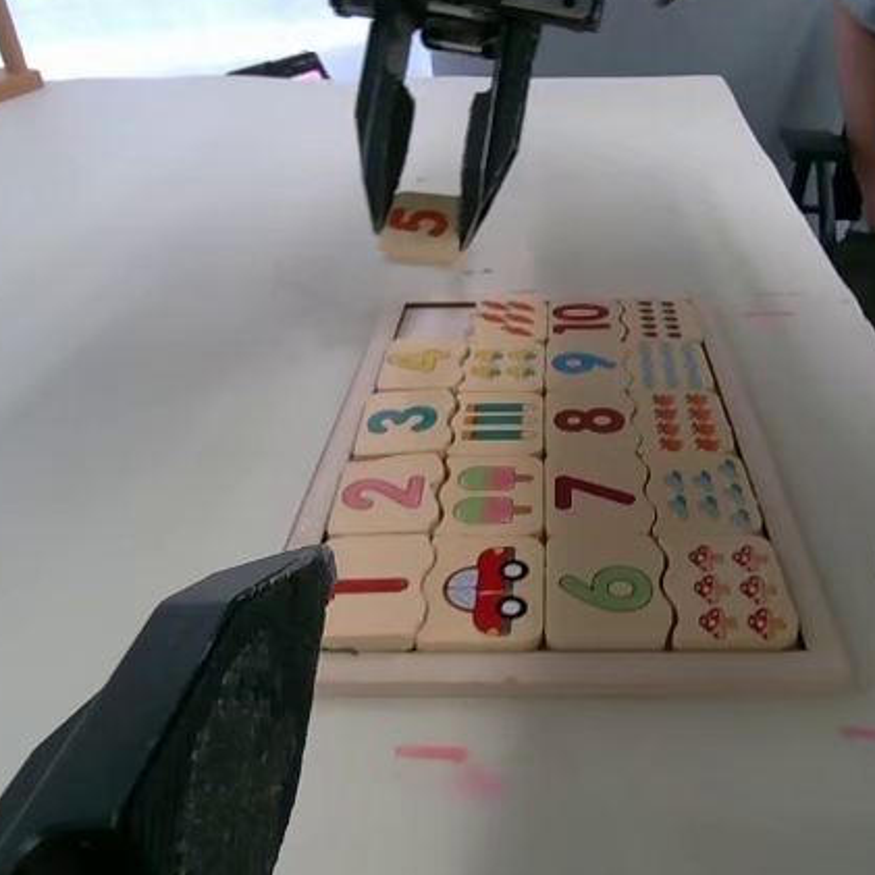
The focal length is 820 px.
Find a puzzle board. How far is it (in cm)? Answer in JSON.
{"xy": [545, 499], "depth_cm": 21.9}
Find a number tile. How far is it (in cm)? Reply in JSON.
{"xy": [605, 576], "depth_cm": 19.3}
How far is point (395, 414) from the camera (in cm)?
25.6
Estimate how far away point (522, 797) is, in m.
0.15
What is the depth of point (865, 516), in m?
0.22
